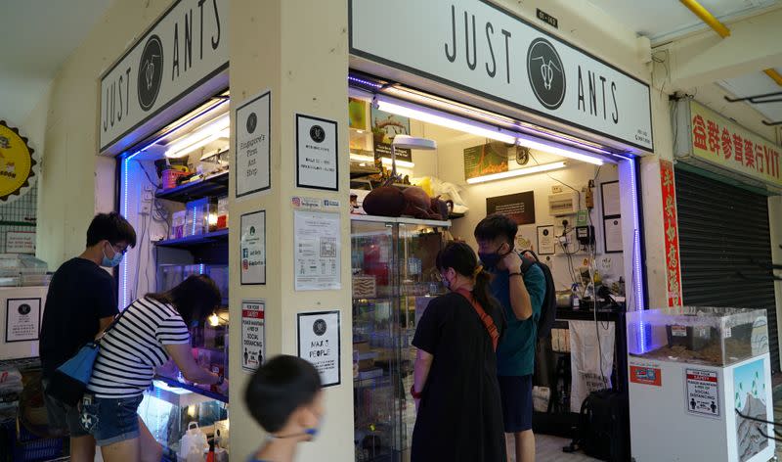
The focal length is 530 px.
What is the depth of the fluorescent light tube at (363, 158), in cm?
522.9
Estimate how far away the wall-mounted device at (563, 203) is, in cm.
602.3
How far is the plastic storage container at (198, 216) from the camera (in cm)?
410.9
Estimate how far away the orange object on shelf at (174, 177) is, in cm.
440.6
